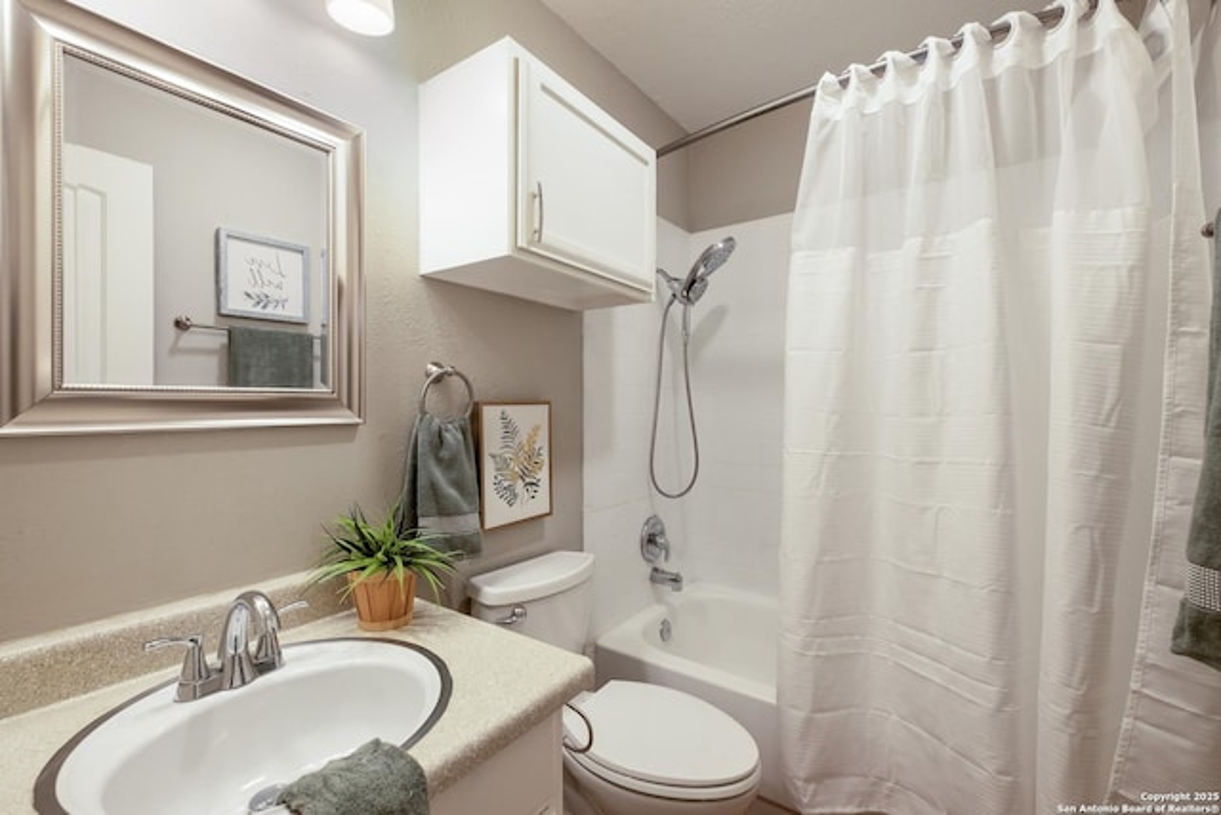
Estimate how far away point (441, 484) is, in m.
1.14
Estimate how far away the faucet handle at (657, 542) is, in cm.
205.9
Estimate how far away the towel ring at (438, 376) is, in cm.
120.6
